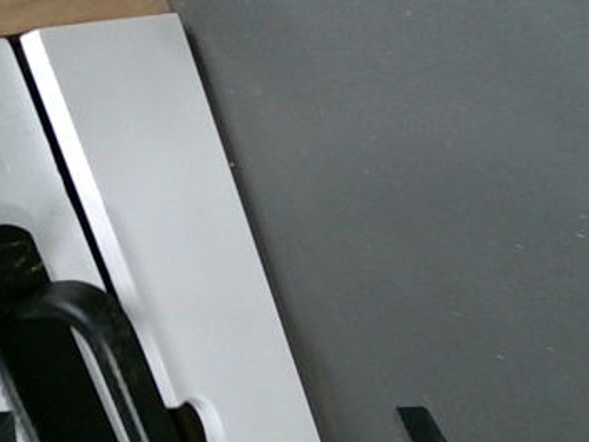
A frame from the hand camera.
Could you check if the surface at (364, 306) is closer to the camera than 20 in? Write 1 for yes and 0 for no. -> 1
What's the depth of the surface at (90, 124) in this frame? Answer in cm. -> around 21 cm
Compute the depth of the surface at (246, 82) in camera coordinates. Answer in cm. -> around 31 cm
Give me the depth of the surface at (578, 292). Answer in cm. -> around 29 cm
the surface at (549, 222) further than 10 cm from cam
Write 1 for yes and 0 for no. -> 1
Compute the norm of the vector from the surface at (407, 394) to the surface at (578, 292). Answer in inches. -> around 4 in
